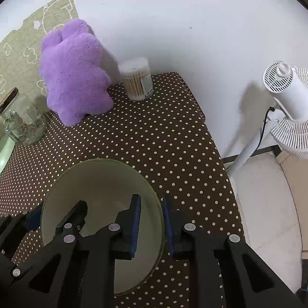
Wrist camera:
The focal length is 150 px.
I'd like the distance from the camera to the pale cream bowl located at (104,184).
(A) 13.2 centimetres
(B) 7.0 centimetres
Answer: (A)
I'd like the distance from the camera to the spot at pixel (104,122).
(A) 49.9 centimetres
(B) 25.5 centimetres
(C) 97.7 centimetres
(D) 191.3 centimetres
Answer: (B)
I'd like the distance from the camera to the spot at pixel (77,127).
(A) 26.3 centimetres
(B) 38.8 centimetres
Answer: (A)
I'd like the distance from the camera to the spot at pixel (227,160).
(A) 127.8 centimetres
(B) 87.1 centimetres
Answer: (B)
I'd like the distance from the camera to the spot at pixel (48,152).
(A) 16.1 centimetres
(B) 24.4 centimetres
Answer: (B)
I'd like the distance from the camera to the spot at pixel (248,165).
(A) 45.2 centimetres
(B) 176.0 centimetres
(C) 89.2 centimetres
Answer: (C)
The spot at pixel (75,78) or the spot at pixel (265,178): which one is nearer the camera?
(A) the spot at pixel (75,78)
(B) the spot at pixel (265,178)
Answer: (A)
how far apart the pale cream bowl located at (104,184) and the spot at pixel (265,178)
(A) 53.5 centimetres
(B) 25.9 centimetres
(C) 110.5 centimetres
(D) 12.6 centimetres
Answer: (C)
